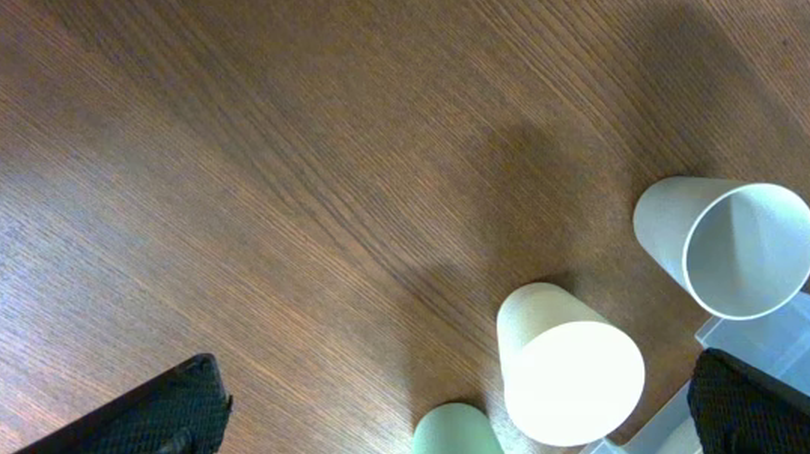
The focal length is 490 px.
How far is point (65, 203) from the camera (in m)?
0.294
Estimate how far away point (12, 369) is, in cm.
31.2
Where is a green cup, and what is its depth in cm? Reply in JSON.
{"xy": [456, 450], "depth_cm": 29.2}
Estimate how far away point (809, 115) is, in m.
0.336
